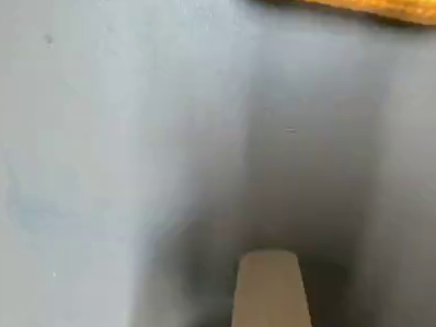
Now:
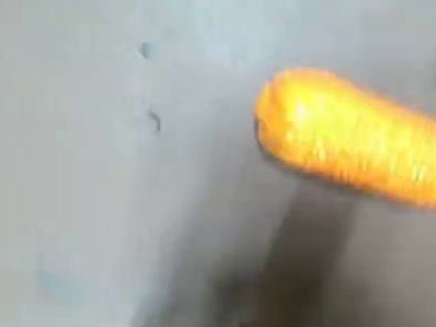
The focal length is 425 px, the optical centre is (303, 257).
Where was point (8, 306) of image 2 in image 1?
out of view
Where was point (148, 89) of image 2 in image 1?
out of view
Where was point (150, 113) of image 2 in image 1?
out of view
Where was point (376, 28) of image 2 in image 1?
out of view
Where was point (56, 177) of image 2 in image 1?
[6, 75]
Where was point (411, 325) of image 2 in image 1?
out of view
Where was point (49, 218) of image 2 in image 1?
[12, 129]
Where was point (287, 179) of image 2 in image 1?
[271, 27]
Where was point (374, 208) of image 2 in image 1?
[380, 45]
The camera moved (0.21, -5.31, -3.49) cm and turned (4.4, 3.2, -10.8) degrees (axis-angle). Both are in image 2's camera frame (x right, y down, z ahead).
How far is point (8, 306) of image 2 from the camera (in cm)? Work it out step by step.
Match in image 1: out of view, so can't triangulate
Depth ≈ 26.0 cm
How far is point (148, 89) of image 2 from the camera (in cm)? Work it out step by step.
Match in image 1: out of view, so can't triangulate
Depth ≈ 22.3 cm
